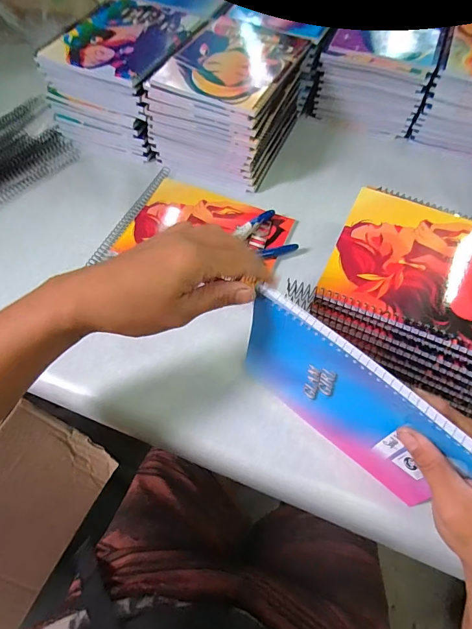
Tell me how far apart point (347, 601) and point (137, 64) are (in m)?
0.675

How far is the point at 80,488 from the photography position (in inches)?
20.70

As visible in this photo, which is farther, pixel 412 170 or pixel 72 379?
pixel 412 170

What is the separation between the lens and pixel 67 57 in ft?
1.611

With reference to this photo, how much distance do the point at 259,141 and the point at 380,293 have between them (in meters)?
0.271

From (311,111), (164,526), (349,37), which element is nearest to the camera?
(164,526)

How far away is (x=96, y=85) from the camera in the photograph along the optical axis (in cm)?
49.0

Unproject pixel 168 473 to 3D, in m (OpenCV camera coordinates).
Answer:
(-0.088, 0.206, 0.485)

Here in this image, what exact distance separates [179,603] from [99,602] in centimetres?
7.8

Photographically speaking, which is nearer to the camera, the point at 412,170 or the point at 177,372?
the point at 177,372

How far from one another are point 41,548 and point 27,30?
886mm

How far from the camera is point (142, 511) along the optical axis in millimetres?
444

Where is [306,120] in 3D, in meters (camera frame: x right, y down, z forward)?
(0.118, -0.322, 0.620)

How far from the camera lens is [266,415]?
36.7cm

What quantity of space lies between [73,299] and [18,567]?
443mm

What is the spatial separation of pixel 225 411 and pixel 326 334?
162 millimetres

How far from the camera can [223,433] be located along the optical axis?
0.364 m

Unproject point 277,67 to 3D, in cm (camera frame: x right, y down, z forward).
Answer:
(5.4, -32.2, 48.6)

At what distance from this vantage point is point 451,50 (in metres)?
0.516

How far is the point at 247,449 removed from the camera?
0.356 meters

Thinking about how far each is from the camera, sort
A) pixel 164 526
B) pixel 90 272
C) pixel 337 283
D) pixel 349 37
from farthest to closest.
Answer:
pixel 349 37 > pixel 164 526 > pixel 337 283 > pixel 90 272

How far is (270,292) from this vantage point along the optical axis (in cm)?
27.3

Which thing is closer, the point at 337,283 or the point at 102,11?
the point at 337,283
